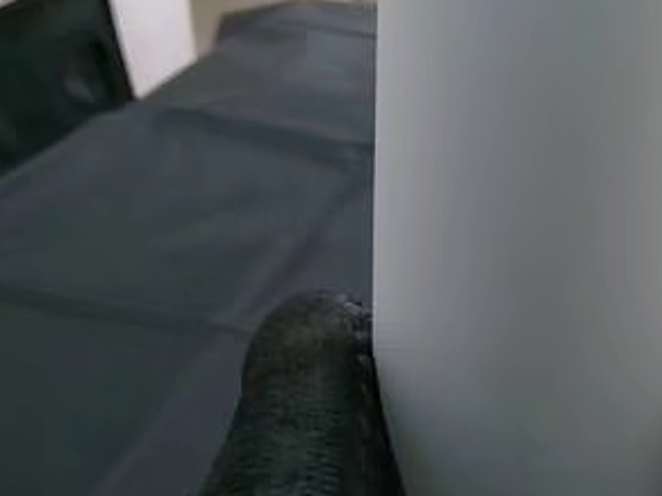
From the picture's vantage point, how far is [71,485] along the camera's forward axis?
0.290 m

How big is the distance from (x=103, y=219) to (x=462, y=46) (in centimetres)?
39.8

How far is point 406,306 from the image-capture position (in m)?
0.073

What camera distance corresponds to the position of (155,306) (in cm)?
38.1

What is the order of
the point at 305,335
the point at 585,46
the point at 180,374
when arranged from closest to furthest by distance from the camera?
the point at 585,46 < the point at 305,335 < the point at 180,374

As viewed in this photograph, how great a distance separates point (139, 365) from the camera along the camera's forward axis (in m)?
0.346

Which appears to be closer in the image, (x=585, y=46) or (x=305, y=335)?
(x=585, y=46)

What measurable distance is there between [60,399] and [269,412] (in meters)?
0.272

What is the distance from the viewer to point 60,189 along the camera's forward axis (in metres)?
0.471

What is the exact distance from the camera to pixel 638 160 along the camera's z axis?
62mm

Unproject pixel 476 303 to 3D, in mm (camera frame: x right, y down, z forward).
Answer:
(11, 4, 68)

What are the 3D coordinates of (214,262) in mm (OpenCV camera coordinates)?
(-49, 7, 410)

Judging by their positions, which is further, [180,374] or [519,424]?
[180,374]

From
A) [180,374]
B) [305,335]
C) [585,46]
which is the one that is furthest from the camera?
[180,374]

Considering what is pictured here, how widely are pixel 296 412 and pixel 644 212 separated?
31 millimetres

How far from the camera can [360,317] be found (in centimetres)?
8.7

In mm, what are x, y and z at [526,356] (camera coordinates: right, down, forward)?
(15, 8, 68)

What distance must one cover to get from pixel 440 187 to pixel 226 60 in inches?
23.69

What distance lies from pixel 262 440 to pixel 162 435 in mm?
250

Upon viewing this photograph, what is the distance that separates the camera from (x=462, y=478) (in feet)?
0.248

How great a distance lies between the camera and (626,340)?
66 mm

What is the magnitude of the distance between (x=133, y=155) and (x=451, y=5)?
459mm

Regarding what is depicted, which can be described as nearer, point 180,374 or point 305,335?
point 305,335
